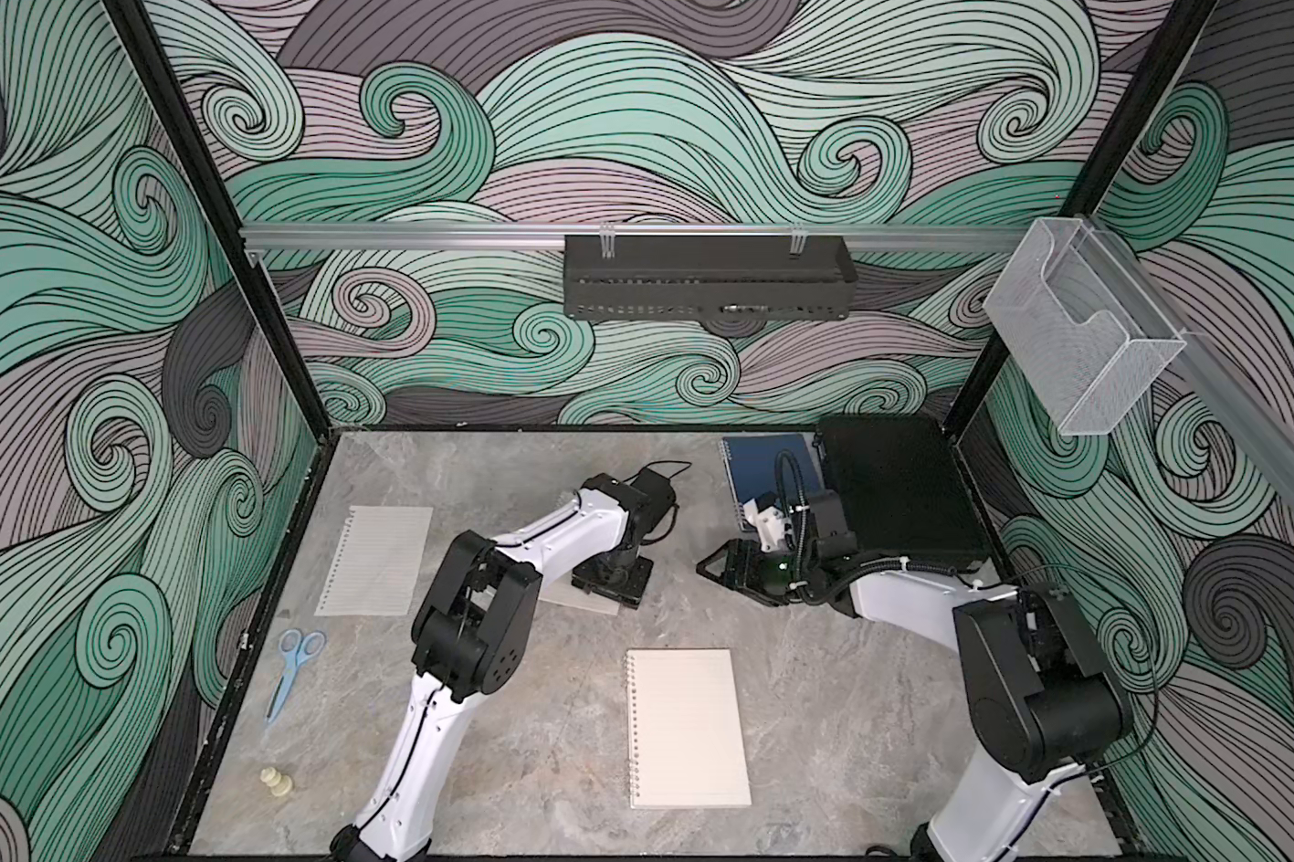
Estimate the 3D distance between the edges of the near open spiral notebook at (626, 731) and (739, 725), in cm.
15.0
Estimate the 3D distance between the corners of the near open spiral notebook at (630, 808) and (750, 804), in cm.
14.8
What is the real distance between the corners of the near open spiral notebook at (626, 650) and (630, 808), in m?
0.201
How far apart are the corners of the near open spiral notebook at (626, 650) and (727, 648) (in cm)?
14.3
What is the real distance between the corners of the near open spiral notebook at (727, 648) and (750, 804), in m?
0.202
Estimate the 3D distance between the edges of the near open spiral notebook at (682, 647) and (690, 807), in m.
0.206
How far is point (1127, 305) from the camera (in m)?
0.833
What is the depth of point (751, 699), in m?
0.902
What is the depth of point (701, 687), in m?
0.909
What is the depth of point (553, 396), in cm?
121.8
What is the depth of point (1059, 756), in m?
0.484
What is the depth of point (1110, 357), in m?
0.761
